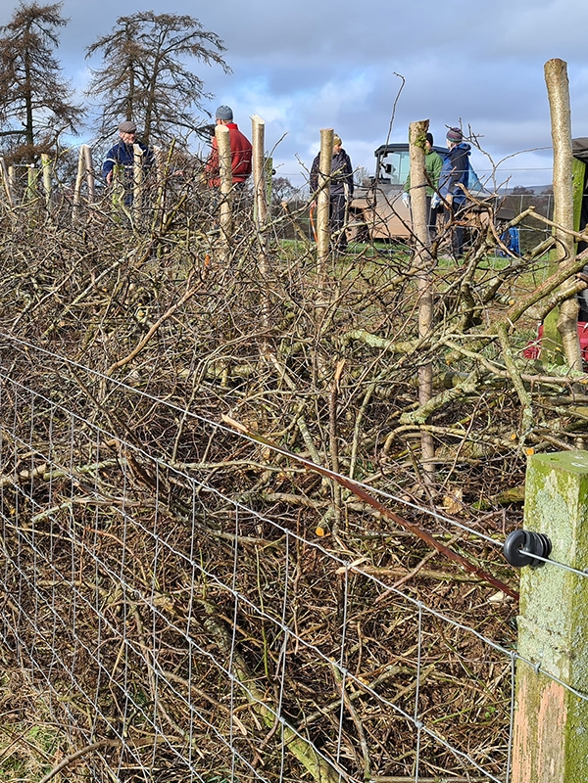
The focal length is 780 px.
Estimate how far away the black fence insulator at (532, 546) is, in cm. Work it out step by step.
Edge pixels: (503, 548), (551, 548)
Actual size ≈ 6.9 cm
Size in pixels = 551 - 503 = 48 px
Distance = focal length * actual size / size in pixels = 780 * 6.9 / 48 = 112.1 cm
